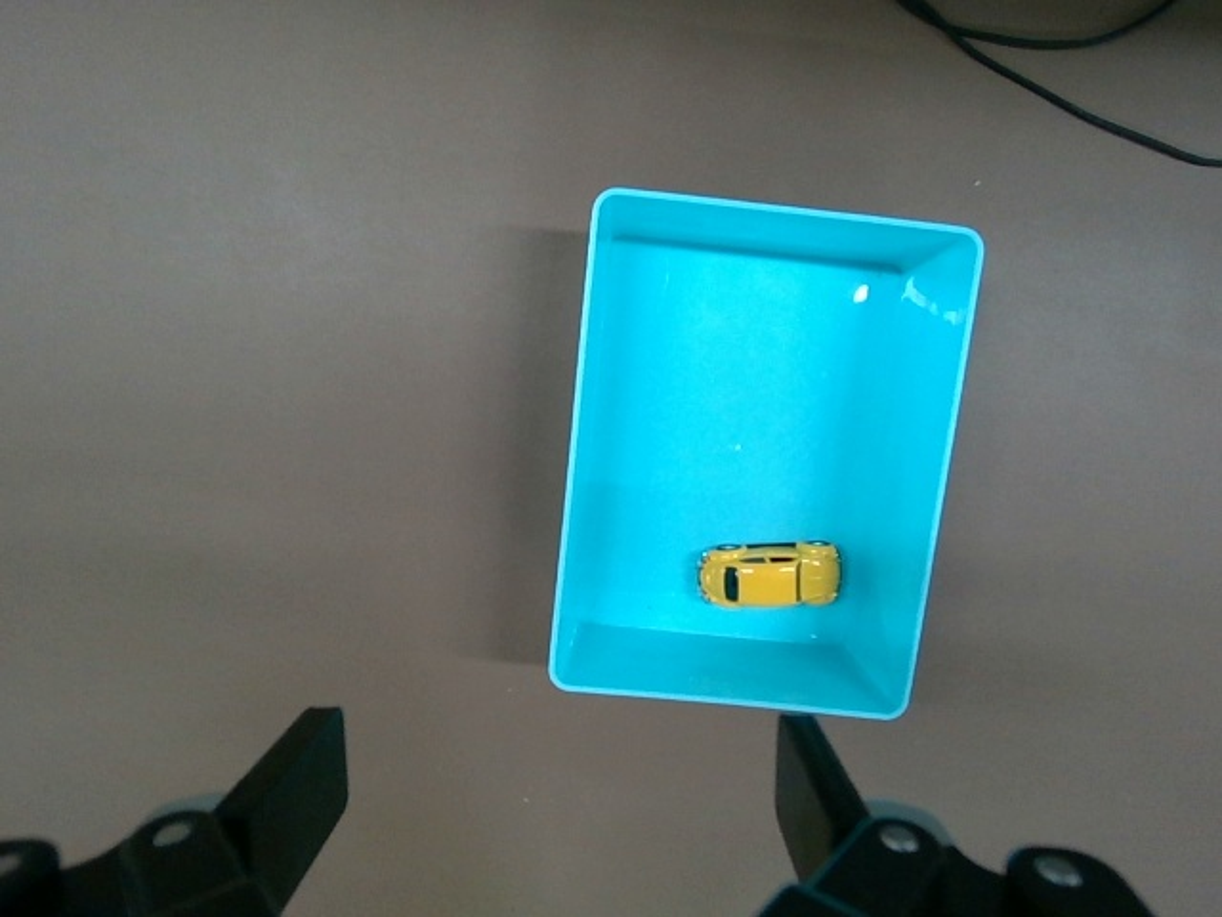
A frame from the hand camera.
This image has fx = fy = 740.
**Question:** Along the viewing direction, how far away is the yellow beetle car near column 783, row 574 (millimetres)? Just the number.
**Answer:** 544

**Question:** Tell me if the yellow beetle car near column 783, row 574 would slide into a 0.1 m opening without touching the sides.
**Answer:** Yes.

